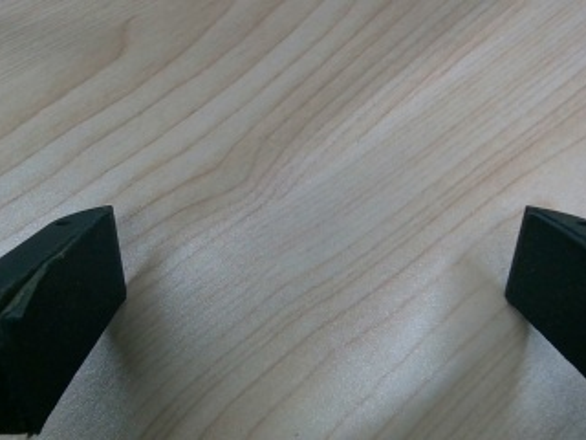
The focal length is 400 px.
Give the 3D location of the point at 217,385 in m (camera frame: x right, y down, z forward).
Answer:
(-0.017, 0.038, 0.090)

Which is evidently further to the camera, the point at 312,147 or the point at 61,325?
the point at 312,147

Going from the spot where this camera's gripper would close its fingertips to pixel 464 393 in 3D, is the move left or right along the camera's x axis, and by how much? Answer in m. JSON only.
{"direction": "right", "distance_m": 0.033}

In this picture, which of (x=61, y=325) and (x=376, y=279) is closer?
(x=61, y=325)

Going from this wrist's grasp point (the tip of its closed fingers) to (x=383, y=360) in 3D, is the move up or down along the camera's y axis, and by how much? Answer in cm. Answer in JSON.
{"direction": "down", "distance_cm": 3.1}

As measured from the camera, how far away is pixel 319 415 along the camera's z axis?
0.292 ft

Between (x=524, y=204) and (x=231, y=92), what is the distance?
9.2 centimetres

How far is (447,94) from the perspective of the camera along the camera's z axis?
4.99 inches

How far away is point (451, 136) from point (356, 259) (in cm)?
5.0

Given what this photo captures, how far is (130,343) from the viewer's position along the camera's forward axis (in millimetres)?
93

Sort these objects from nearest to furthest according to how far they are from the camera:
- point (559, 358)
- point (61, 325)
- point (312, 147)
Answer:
point (61, 325) → point (559, 358) → point (312, 147)

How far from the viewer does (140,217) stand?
0.106 meters

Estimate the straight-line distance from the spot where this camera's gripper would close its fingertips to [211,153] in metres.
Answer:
0.037

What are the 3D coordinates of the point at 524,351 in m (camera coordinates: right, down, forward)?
(0.056, 0.032, 0.097)

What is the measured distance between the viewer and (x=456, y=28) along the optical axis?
0.139 m

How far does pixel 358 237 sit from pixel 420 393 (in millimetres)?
40

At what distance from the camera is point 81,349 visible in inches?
2.88

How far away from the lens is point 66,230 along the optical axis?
7.5 cm

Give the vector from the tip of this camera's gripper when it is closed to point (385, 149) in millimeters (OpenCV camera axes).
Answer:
(20, -23, 6)

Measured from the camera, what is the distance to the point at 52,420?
0.268 feet

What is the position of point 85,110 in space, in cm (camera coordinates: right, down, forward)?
(-6.3, -3.3, 11.8)

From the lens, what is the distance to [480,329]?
9.8cm

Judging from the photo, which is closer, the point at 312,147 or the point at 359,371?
the point at 359,371

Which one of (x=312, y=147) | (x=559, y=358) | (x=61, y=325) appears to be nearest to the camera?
(x=61, y=325)

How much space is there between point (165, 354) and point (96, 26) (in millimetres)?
112

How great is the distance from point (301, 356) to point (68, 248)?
56 mm

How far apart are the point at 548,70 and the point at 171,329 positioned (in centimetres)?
14.2
